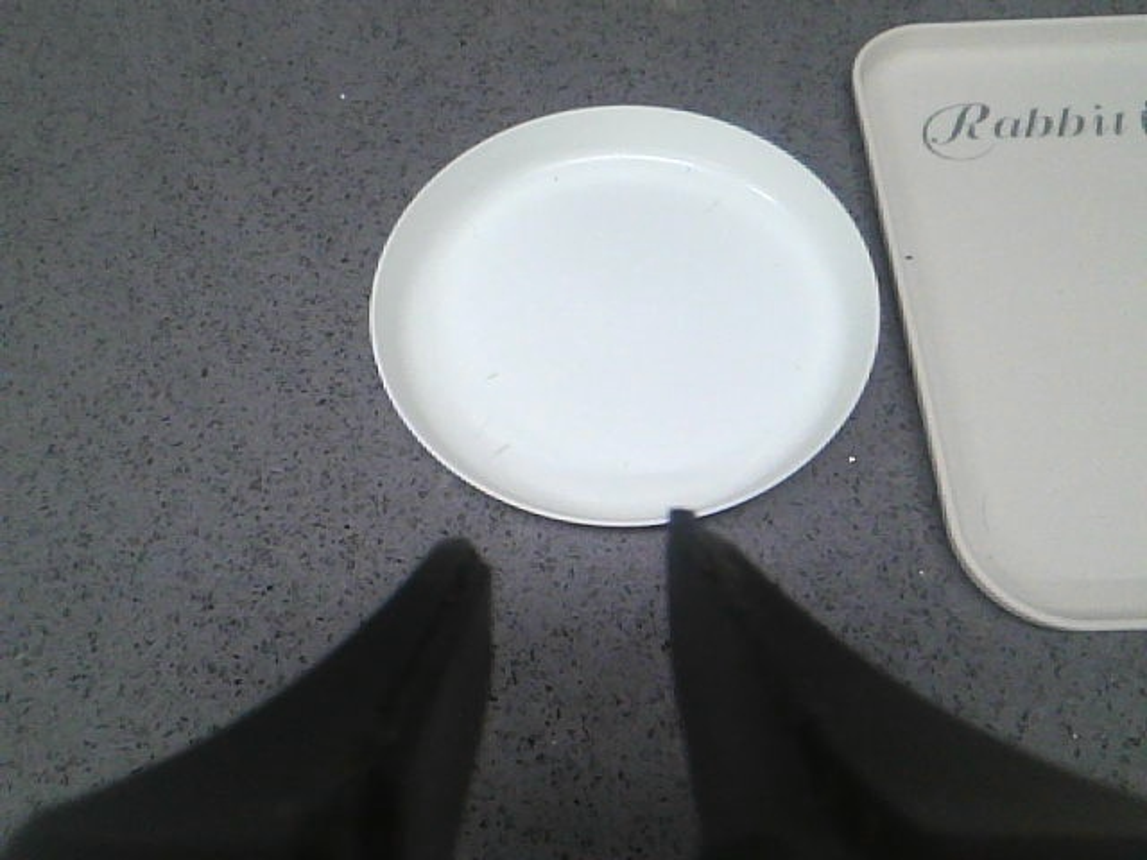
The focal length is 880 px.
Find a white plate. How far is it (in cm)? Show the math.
Pixel: (622, 303)
Endpoints: (371, 315), (877, 315)
Size in pixels = 877 - 371 = 506 px
Physical size ≈ 18.3 cm
Depth = focal length × physical size / size in pixels = 880 × 18.3 / 506 = 31.8 cm
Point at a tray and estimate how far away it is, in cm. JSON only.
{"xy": [1006, 126], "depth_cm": 37.4}
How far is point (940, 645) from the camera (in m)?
0.276
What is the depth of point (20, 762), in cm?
27.4
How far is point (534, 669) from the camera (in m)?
0.278
